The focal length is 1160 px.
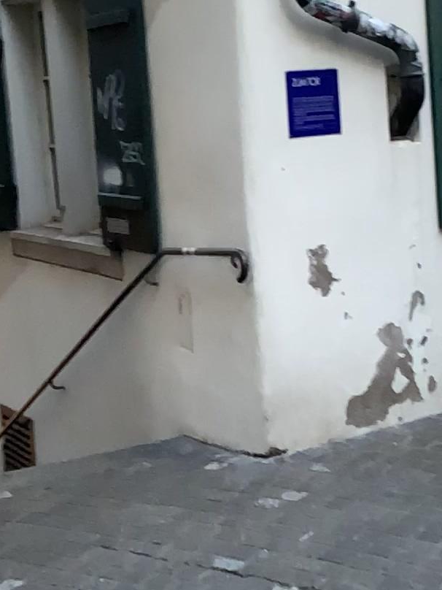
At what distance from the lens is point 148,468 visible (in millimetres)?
4878

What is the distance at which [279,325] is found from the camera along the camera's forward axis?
4.85 metres

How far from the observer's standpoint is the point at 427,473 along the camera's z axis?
178 inches

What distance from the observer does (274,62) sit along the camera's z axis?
474 centimetres

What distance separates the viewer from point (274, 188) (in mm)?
4792
